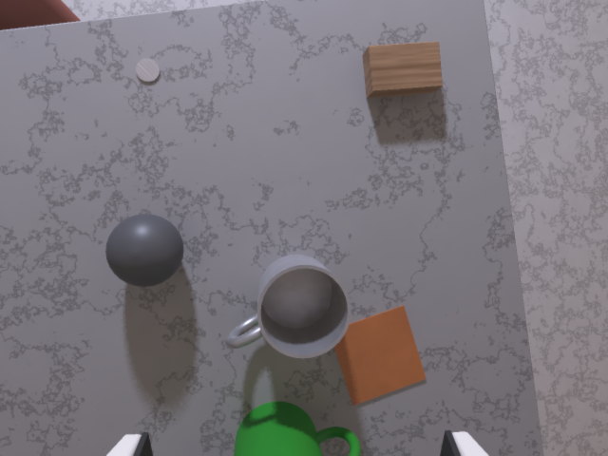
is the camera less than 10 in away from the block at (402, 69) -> No.
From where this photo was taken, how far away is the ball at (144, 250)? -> Approx. 14 in.
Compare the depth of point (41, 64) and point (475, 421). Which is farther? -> Point (475, 421).
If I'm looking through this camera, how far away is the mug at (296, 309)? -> Approx. 17 in.
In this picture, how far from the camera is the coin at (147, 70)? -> Approx. 16 in.
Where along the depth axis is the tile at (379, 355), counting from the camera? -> Approx. 17 in.
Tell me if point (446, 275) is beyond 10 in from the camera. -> Yes.
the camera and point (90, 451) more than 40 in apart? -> No.
